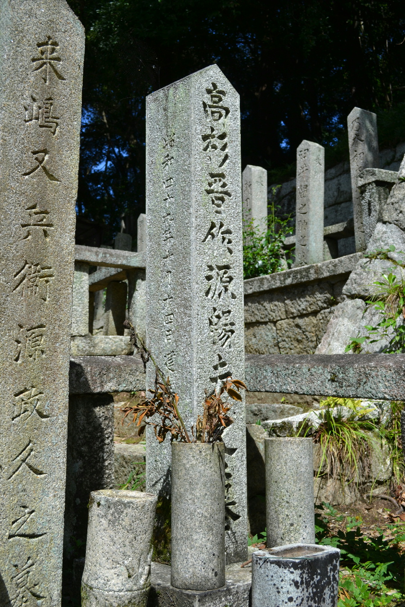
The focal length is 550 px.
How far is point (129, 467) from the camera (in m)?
3.93
